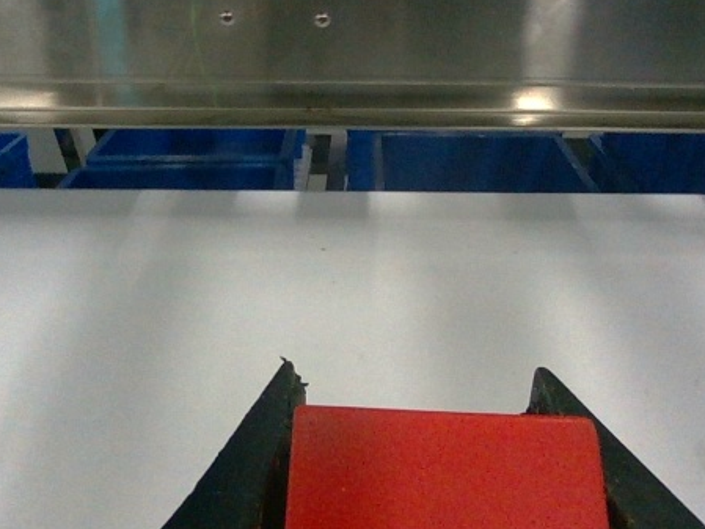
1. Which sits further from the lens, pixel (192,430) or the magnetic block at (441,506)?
pixel (192,430)
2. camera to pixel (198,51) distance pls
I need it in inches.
15.1
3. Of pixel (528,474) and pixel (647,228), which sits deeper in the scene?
pixel (647,228)
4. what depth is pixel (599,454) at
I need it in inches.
2.9
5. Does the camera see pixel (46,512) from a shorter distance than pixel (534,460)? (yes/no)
No.
